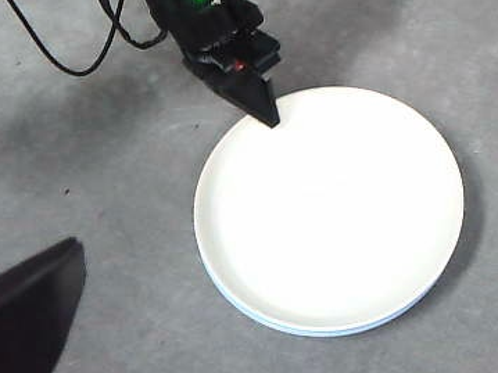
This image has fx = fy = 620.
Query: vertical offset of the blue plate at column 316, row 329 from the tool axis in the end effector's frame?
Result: Down: 0.223 m
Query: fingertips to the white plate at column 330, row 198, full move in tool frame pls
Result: Right: 0.014 m, down: 0.180 m and forward: 0.337 m
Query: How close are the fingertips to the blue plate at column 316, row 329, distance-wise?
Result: 0.326 m
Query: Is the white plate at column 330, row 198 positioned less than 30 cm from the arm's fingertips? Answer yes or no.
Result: No
